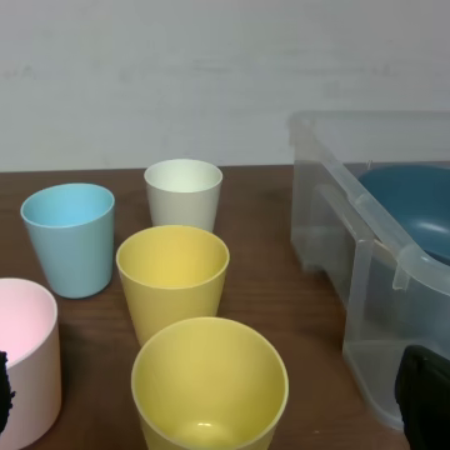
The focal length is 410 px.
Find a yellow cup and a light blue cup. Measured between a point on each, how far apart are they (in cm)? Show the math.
Yellow cup: pixel (171, 258), depth ≈ 31.8 cm
Light blue cup: pixel (69, 211), depth ≈ 36.5 cm
Difference in the image plane ≈ 10.2 cm
Depth difference = 36.5 - 31.8 = 4.7 cm
Distance = √(difference in the image plane² + depth difference²) = √(10.2² + 4.7²) = 11.2 cm
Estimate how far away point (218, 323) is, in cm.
22.6
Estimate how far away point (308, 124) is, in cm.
36.5
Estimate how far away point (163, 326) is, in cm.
27.2
